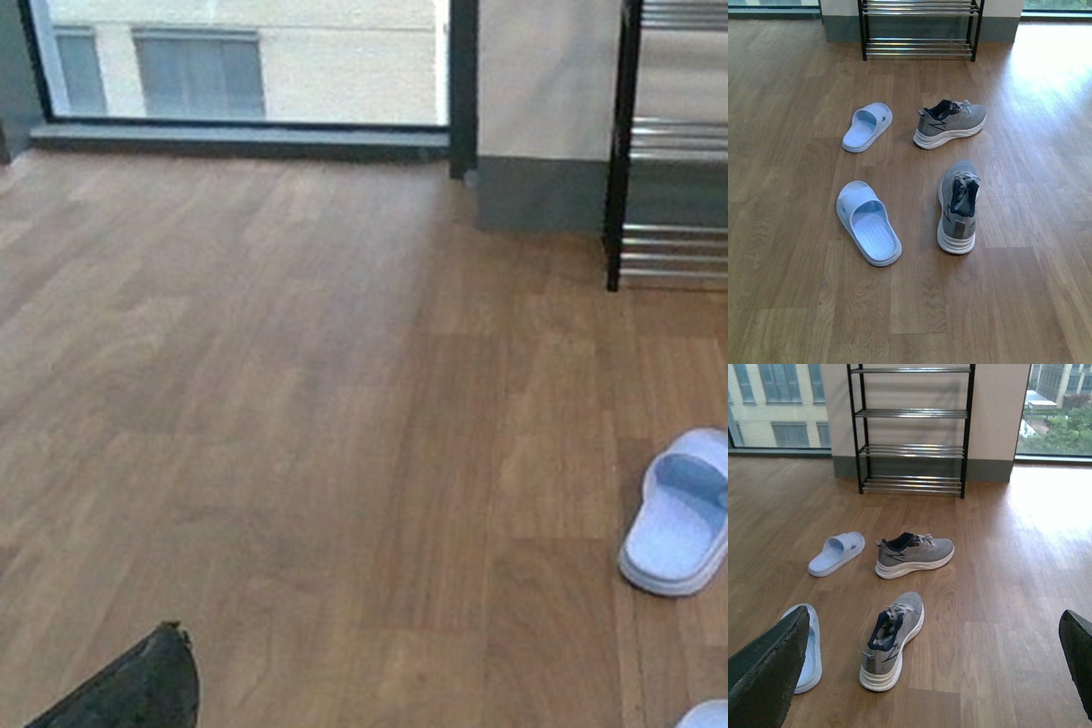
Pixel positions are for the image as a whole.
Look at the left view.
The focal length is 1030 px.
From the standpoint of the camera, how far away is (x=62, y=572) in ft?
3.04

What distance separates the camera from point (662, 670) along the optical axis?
76.3cm

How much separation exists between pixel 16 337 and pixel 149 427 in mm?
323

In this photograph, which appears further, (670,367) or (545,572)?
(670,367)

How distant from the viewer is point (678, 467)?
2.939 feet

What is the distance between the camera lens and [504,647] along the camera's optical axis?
799mm

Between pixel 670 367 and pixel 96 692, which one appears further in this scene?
pixel 670 367

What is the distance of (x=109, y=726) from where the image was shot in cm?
8.5

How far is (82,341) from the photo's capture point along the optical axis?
134.4cm

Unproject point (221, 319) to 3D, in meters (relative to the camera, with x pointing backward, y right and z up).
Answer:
(-1.386, -0.181, 0.056)

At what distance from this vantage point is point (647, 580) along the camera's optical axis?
822mm

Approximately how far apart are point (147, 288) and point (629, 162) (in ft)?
2.24

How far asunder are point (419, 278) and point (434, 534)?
60.9 centimetres

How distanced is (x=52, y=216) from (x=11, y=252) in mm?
151

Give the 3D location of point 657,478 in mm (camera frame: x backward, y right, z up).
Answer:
(-914, 270, -105)

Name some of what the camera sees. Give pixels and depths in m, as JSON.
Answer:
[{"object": "pale wall", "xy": [539, 3], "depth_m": 1.414}]

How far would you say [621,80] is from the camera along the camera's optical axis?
130.6 cm

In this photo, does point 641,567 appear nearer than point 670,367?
Yes
